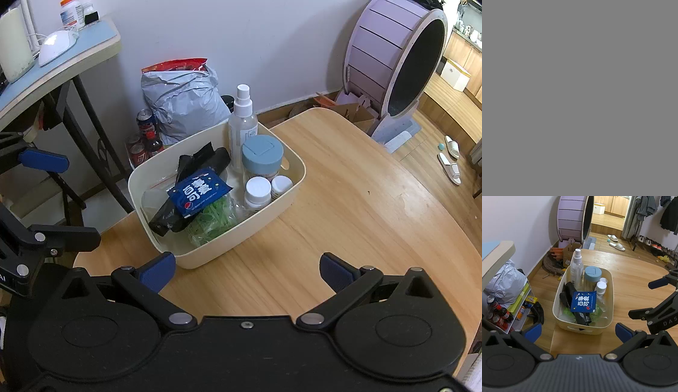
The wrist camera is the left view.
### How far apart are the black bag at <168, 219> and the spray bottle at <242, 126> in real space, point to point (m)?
Approximately 0.140 metres

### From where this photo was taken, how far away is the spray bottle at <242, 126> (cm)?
Approximately 26.6 centimetres

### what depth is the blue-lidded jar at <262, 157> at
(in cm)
Approximately 25.4 centimetres

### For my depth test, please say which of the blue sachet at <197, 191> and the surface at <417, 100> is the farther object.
The surface at <417, 100>

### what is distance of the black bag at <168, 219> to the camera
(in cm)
Approximately 24.4 centimetres

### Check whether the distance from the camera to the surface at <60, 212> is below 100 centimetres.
Yes

